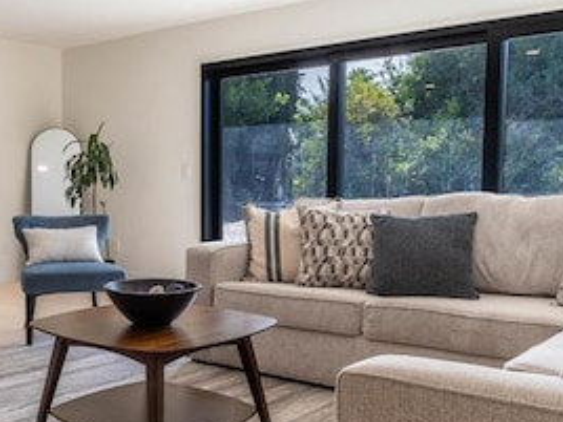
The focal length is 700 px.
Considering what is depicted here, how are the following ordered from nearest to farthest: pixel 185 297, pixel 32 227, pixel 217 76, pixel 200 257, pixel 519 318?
pixel 185 297
pixel 519 318
pixel 200 257
pixel 32 227
pixel 217 76

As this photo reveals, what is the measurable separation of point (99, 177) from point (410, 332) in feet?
12.5

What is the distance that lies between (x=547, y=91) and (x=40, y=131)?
422 cm

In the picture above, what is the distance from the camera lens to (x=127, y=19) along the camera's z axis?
220 inches

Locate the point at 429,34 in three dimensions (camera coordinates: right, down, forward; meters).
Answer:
(0.90, -1.12, 4.84)

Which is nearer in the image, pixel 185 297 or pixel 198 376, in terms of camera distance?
pixel 185 297

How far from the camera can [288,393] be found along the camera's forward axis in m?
3.17

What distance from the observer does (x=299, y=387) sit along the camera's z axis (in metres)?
3.28

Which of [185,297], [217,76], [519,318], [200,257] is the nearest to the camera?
[185,297]

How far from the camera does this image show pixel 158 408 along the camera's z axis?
6.71 feet

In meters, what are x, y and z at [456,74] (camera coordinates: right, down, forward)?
(1.06, -0.86, 4.83)

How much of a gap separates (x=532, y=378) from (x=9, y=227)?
5737 mm

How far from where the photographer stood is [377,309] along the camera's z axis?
313 centimetres

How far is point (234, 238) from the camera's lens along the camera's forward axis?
18.9 ft

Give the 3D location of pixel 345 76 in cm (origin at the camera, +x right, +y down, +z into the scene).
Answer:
(41, -95, 523)

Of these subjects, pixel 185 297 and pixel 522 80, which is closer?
pixel 185 297

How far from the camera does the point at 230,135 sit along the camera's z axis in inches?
227

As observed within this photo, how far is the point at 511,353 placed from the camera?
113 inches

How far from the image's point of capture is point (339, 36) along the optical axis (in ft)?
16.9

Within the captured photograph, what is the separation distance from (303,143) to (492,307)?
2670 millimetres

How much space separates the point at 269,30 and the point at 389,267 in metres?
2.76

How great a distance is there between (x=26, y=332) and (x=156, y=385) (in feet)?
6.99

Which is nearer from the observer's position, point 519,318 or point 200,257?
point 519,318
